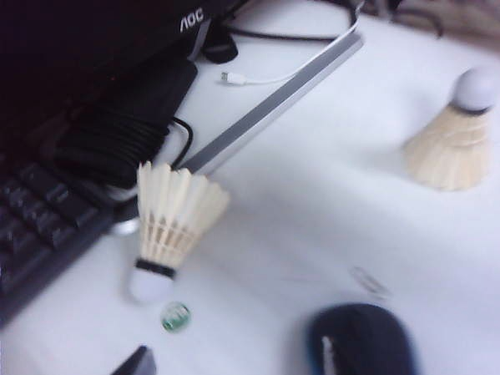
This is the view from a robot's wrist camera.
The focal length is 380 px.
Question: Want the badminton ball at 447,156 closer to the image centre? Push it from which side, right or left?
Answer: right

Question: Should a centred tool travel towards or away from the right side of the frame to grab the keyboard at 53,217?
Answer: away from

Question: Would the keyboard at 53,217 get closer to the centre if the camera's view shifted right?
Answer: no

